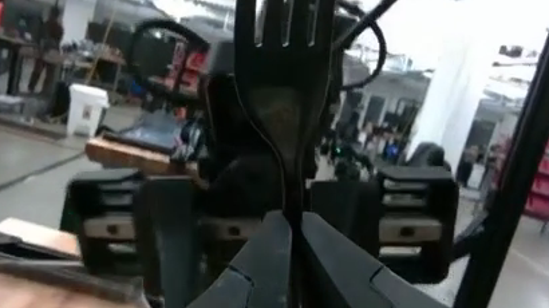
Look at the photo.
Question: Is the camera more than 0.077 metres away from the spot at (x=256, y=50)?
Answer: Yes

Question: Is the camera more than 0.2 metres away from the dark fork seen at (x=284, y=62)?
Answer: No

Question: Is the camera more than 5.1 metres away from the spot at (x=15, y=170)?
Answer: No

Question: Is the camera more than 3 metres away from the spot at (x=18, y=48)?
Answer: Yes

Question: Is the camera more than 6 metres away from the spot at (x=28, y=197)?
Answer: No

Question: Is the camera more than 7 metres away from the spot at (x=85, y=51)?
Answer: No

